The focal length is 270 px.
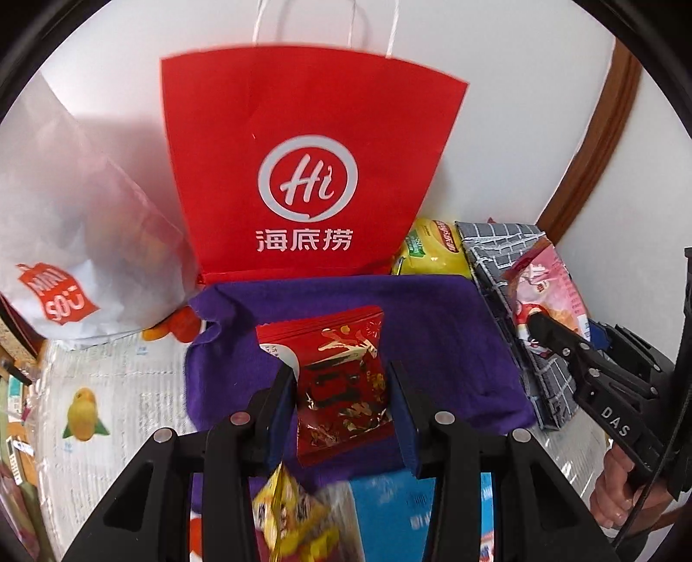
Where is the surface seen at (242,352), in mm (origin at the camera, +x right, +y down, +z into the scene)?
(-102, 54, 260)

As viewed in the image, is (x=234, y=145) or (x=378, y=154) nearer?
(x=234, y=145)

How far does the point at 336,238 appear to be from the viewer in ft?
0.856

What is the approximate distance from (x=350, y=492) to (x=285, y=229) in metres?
0.230

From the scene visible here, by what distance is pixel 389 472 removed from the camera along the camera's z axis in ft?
0.554

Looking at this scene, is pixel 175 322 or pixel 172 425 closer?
pixel 172 425

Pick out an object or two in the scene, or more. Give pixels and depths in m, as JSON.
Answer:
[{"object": "yellow snack", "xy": [299, 519], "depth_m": 0.131}, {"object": "red snack packet", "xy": [341, 384], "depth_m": 0.100}, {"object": "blue packet", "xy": [414, 514], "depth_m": 0.142}]

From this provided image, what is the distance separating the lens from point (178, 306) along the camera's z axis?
274mm

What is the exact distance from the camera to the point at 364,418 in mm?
101

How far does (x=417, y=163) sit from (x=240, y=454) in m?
0.237

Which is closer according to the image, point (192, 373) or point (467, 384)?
point (192, 373)

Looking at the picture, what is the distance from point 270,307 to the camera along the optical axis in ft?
0.963

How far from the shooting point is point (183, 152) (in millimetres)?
151

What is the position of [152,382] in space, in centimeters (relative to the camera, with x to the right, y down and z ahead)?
(-20.1, 8.7, 22.1)

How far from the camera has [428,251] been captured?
1.147 ft

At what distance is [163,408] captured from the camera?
209mm

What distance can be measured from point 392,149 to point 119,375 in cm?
36.0

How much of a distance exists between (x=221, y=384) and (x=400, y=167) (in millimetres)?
254
